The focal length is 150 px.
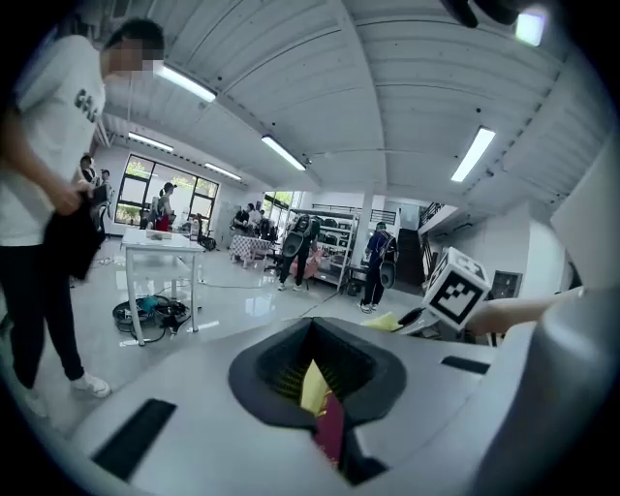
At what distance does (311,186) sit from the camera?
4219 mm

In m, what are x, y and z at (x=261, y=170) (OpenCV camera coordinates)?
(-1.430, -2.251, 3.894)

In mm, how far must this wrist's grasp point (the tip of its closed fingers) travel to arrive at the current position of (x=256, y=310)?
1875

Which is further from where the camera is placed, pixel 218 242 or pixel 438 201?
pixel 218 242

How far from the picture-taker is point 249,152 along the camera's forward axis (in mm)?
2913

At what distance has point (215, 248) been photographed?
442.2 centimetres

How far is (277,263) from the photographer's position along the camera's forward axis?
3577 mm

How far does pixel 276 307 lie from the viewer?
1.902 meters

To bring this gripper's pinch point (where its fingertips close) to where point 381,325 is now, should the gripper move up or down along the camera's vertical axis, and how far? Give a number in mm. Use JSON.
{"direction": "down", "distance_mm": 91}

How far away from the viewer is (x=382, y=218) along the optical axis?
23.408 ft

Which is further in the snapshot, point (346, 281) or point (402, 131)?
point (346, 281)

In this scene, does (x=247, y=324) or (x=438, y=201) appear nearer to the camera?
(x=247, y=324)

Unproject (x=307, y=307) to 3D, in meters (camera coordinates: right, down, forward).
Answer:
(-0.030, 0.919, 2.111)

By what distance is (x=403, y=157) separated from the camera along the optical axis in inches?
81.27

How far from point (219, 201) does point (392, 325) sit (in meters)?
5.514

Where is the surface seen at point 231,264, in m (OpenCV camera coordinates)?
(-1.878, 0.429, 3.226)

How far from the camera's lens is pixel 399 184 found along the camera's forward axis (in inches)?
119.20

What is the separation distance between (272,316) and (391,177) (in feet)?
11.664

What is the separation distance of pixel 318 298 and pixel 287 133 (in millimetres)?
3026

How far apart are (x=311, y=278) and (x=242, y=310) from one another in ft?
7.287

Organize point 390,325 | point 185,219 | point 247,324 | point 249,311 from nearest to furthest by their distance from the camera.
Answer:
point 390,325 → point 247,324 → point 249,311 → point 185,219

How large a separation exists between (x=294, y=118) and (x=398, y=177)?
7.992 feet

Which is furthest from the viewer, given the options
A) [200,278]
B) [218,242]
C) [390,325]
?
[218,242]

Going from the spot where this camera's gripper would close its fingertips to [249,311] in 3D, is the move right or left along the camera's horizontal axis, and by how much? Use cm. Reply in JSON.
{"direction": "left", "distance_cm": 74.3}

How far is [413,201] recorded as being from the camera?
634.9 cm

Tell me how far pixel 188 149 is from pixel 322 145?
3278 mm

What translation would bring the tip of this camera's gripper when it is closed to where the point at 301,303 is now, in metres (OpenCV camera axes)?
(-0.131, 0.839, 2.088)
